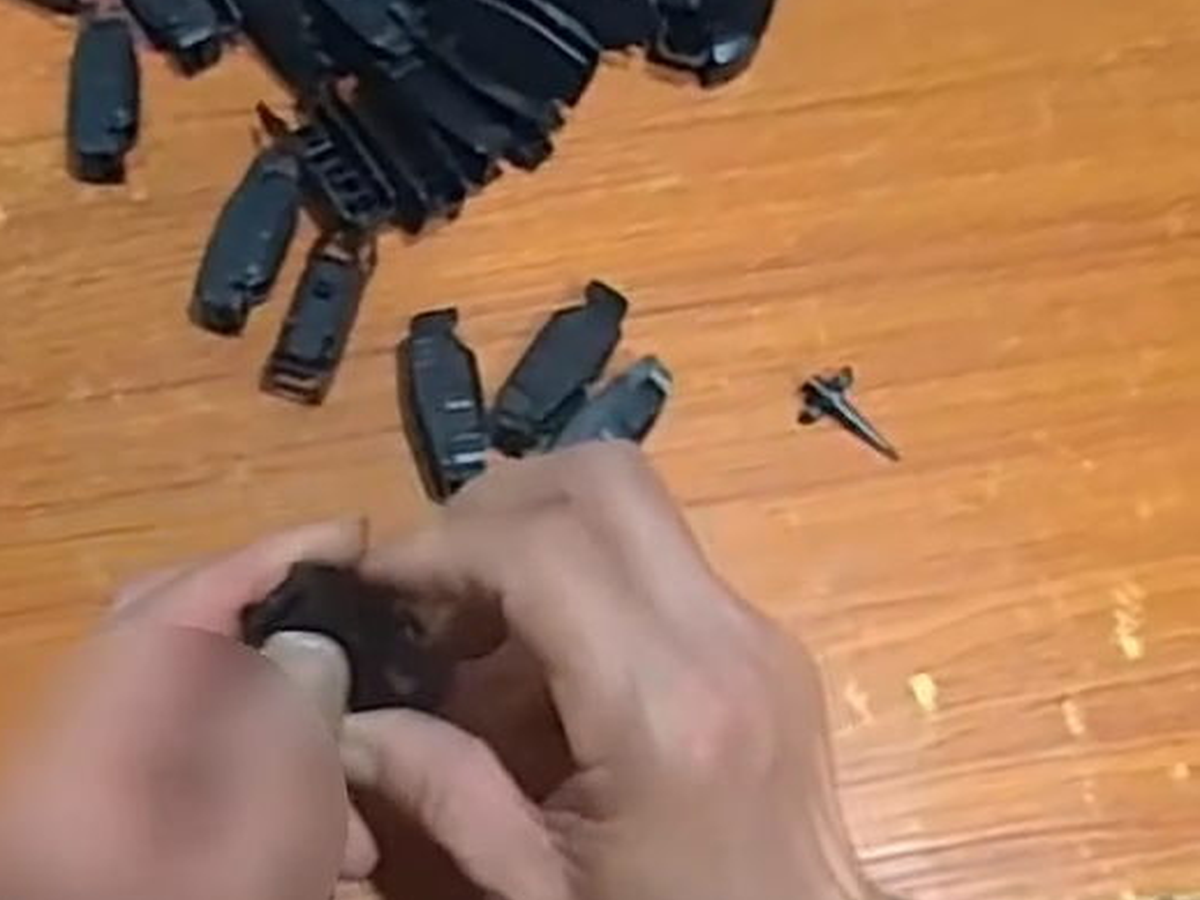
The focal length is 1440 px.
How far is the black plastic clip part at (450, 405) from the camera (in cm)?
38.1
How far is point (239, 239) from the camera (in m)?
0.390
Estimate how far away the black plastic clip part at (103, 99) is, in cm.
40.7
